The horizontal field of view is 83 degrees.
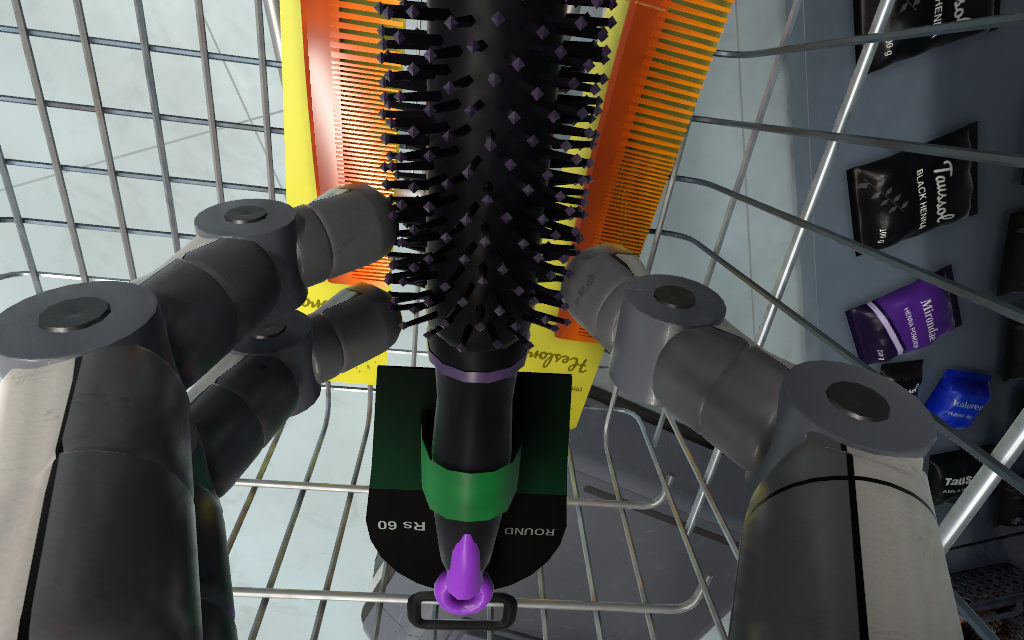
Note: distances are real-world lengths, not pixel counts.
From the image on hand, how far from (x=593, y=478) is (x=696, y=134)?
455 millimetres

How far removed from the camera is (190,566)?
5.2 cm

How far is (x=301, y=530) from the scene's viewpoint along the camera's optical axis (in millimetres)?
1067

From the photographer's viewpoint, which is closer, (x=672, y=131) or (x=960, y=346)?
(x=672, y=131)

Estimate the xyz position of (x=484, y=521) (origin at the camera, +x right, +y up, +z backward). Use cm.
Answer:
(-0.8, -5.8, -16.8)

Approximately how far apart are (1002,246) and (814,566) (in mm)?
935

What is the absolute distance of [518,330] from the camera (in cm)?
12.7

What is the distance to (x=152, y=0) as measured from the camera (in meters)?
0.656

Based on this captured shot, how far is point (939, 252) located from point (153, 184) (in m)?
1.023

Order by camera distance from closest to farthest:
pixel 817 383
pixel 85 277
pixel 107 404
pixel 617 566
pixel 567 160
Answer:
pixel 107 404
pixel 817 383
pixel 567 160
pixel 85 277
pixel 617 566

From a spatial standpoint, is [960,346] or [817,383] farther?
[960,346]

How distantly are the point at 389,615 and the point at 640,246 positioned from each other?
76.5 cm

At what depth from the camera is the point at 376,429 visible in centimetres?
17.7

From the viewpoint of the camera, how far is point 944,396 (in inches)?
33.37

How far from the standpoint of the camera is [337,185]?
275mm

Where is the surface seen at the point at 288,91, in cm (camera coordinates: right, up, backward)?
(-9.9, 10.1, -25.9)

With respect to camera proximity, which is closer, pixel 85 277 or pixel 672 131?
pixel 672 131

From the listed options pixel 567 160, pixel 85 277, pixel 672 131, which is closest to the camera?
pixel 567 160

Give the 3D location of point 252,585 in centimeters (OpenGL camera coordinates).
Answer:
(-50.3, -51.5, -113.3)

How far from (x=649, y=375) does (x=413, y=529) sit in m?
0.126

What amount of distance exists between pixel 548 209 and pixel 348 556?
1.137 m

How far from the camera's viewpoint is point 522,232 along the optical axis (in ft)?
0.377

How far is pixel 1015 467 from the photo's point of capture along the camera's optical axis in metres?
0.956
